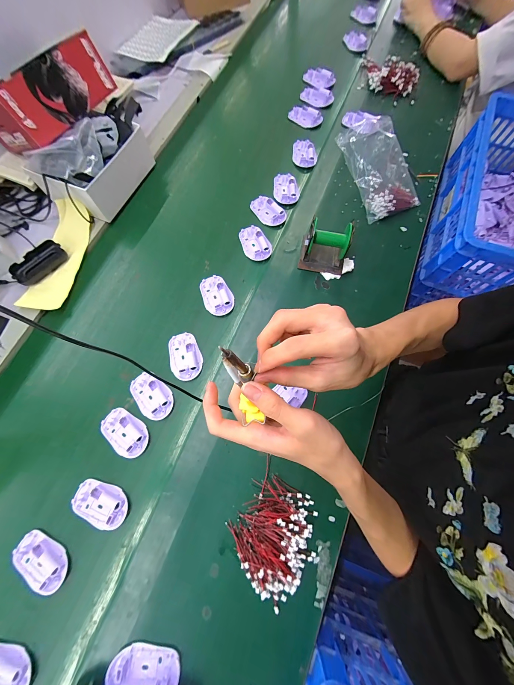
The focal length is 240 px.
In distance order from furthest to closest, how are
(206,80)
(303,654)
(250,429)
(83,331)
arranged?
(206,80) → (83,331) → (303,654) → (250,429)

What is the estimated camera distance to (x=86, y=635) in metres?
0.363

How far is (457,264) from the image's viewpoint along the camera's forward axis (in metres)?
0.526

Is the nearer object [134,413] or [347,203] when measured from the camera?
[134,413]

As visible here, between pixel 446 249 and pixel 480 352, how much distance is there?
1.154ft

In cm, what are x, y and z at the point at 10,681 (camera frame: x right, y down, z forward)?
(-33.8, 46.5, 33.4)

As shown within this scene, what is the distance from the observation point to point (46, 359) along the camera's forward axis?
500 mm

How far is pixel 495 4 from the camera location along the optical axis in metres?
0.686

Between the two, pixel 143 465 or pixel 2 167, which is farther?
pixel 2 167

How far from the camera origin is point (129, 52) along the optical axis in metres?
0.685

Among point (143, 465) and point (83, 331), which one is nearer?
point (143, 465)

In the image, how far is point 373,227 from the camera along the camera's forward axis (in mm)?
556

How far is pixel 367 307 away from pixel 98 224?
64.6cm

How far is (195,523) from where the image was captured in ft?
1.304

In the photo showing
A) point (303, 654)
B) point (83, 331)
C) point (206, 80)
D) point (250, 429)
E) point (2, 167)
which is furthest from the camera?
point (206, 80)

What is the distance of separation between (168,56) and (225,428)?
99.1cm

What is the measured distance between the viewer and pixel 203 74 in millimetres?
697

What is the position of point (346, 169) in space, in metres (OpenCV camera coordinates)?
(0.217, -0.422, 0.593)

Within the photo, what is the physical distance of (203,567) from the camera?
38.3 cm

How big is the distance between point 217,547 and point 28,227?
0.771 meters

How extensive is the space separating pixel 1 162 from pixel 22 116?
7.36 inches

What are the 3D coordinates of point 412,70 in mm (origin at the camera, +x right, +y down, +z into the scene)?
(416, -730, 654)

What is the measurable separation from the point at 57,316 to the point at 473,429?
0.721 metres
